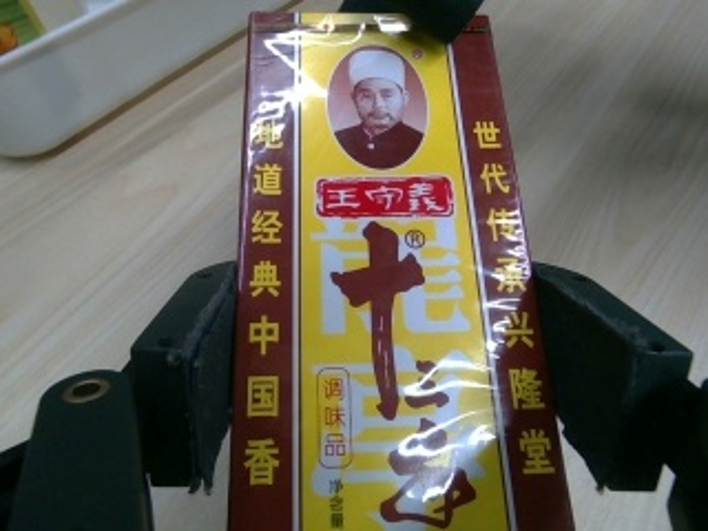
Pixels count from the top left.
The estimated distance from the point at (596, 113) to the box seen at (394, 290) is 222 millimetres.
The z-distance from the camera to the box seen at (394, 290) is 81 millimetres.
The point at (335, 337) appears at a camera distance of 78 millimetres.
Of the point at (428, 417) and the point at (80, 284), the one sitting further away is the point at (80, 284).
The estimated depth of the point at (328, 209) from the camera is 86 millimetres.
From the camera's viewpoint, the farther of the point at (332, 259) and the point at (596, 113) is the point at (596, 113).
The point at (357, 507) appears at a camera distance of 68 millimetres.
